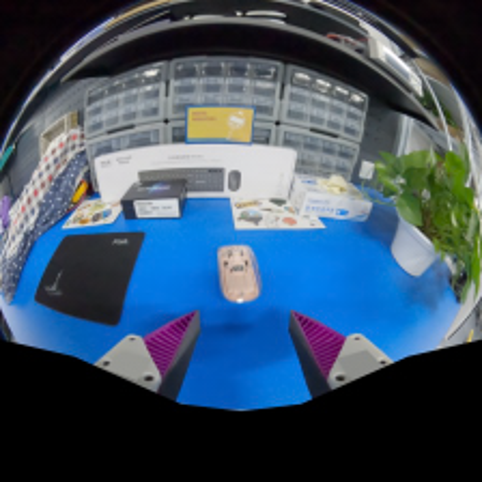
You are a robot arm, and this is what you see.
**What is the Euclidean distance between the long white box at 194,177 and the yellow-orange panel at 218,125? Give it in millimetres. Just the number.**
139

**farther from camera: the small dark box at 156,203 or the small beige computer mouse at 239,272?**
small dark box

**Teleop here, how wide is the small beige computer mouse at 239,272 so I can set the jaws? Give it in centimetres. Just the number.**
5.7

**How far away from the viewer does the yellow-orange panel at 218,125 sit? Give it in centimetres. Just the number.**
35.8

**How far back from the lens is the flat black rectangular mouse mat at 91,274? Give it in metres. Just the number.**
0.248

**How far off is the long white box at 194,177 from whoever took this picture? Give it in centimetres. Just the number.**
43.2

